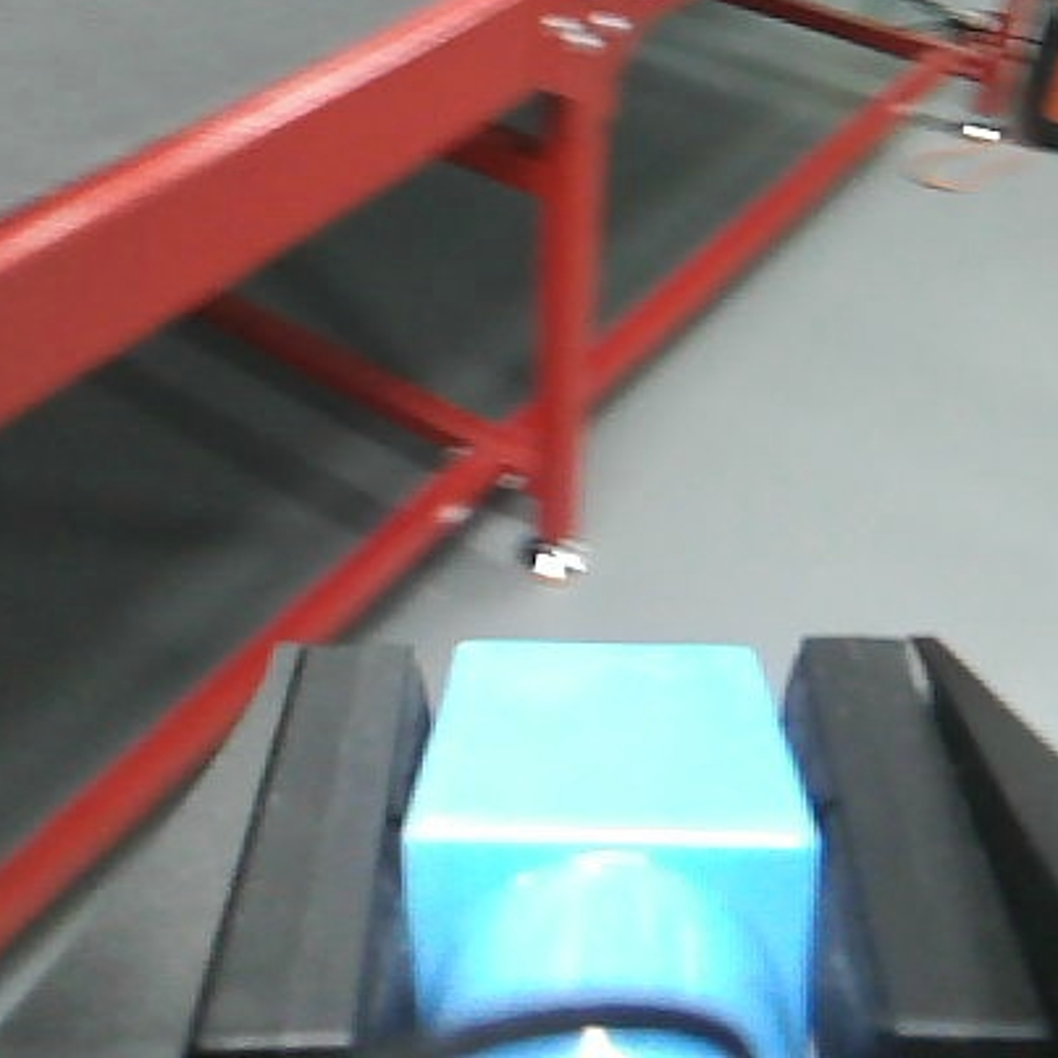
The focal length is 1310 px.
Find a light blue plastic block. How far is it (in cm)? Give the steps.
Pixel: (610, 833)
Edge pixels: (405, 832), (816, 855)
Apparent span = sqrt((816 - 405)^2 + (855 - 832)^2) = 412 px
Actual span ≈ 3.1 cm
Distance from the camera = focal length * actual span / apparent span = 1310 * 3.1 / 412 = 9.9 cm
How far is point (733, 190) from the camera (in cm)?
228.1
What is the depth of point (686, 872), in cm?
9.7
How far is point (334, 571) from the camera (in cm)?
140.5
